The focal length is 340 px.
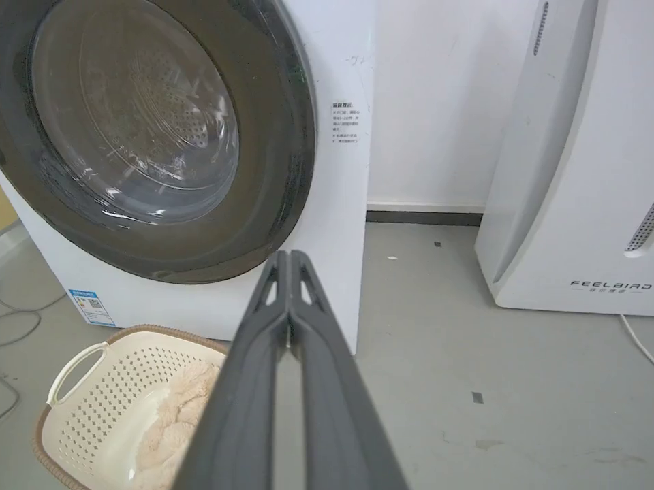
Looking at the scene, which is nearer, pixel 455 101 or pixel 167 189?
pixel 167 189

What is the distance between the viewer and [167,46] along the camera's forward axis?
14.73 inches

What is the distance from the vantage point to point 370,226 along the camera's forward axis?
1054 mm

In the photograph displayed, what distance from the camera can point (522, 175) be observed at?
65.3 cm

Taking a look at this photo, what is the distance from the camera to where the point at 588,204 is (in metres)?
0.587

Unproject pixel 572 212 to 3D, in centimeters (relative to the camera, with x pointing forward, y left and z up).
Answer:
(60.0, -40.5, 5.4)

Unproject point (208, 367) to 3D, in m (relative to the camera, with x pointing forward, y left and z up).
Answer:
(0.503, 0.184, -0.191)

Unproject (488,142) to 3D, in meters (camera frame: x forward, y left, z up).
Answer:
(0.889, -0.401, 0.258)

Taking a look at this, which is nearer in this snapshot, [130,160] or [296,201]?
[296,201]

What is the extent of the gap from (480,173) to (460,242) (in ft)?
0.625

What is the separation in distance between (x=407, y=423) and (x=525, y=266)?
0.373m

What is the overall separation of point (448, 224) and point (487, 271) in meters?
0.259

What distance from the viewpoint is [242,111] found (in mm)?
355

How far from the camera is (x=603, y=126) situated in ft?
1.672

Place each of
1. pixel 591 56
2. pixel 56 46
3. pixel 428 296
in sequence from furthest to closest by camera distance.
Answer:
pixel 428 296 > pixel 591 56 > pixel 56 46

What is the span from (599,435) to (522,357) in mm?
159

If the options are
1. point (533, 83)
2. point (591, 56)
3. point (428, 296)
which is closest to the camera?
point (591, 56)

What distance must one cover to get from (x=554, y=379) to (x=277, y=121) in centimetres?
66.6

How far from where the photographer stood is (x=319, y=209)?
0.462m

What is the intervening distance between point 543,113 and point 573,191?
13.5cm

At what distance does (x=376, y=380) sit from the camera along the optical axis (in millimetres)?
646

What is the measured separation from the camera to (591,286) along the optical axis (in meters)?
0.703

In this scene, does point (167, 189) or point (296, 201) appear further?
point (167, 189)
